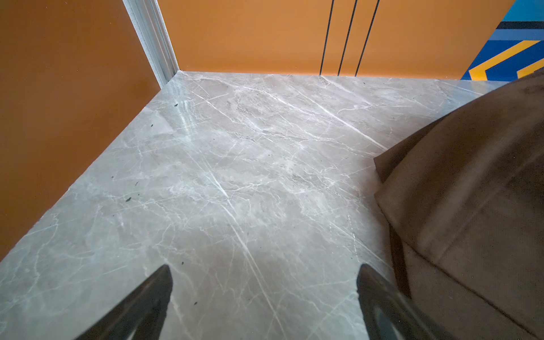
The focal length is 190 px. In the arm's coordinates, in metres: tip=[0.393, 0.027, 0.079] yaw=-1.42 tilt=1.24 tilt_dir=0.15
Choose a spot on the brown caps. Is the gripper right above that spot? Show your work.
Brown caps: pixel (471, 191)
Going straight down, the gripper lands at: (267, 304)
Offset right in the image ~ 0.132 m
Offset up in the image ~ 0.044 m
Image right, in the arm's axes = (cos(yaw), sin(yaw)) = (cos(-1.42), sin(-1.42)) = (0.150, -0.989)
Image up, in the arm's axes = (-sin(yaw), cos(yaw)) = (0.989, 0.150)
Move = offset right * image right + offset up * image up = 0.132 * (0.150, -0.989) + 0.044 * (0.989, 0.150) = (0.063, -0.124) m
Goal = tip + move = (0.393, 0.027) + (0.063, -0.124) = (0.456, -0.097) m
Distance to move = sqrt(0.063**2 + (-0.124)**2) = 0.139 m
Lined up (within 0.02 m)? 0.139 >= 0.02, so no
